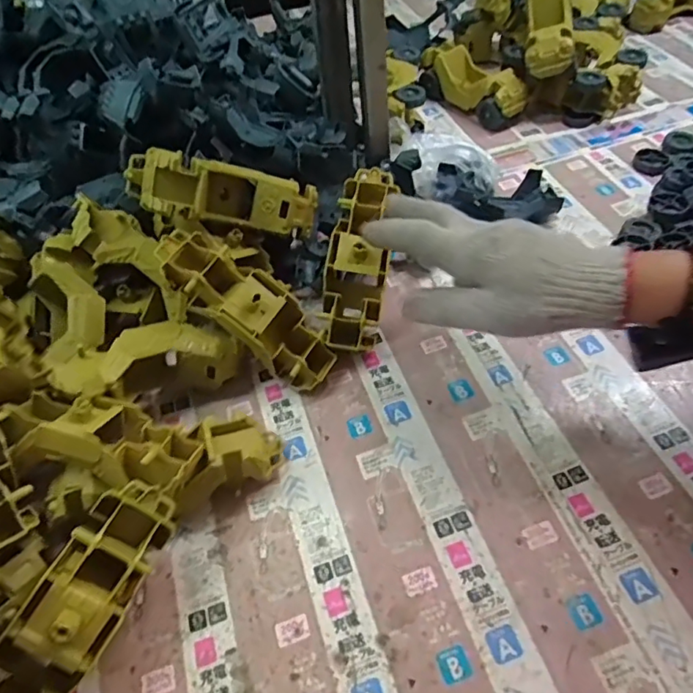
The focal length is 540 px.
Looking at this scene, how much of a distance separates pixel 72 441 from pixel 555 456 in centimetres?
36.4

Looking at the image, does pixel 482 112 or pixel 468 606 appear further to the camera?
pixel 482 112

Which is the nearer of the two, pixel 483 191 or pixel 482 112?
pixel 483 191

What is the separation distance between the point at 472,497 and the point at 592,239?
339mm

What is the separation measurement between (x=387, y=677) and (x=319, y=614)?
2.37 inches

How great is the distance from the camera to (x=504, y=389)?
479 mm

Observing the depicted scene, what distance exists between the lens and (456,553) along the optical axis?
40.1cm

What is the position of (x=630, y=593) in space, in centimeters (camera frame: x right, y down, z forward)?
(19.6, 17.0, 37.5)

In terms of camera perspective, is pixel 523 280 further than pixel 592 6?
No

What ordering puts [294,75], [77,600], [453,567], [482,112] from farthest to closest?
[482,112] → [294,75] → [453,567] → [77,600]

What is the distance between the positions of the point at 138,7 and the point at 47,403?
1.343ft

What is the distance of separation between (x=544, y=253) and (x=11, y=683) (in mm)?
454

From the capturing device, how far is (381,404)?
1.584 ft

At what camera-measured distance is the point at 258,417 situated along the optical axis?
0.492 m

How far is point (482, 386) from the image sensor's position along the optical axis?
1.579ft

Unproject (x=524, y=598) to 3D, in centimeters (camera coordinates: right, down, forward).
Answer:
(12.4, 17.6, 37.9)

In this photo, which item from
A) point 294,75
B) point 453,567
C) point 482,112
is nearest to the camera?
point 453,567

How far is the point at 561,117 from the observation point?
0.707 meters

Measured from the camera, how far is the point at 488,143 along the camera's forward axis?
27.59 inches

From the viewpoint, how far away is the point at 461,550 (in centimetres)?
40.2

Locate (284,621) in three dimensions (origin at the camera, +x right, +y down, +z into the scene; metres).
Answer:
(-0.044, 0.195, 0.386)

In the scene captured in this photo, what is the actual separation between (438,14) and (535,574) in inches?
29.89

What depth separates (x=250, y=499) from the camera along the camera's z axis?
1.455ft
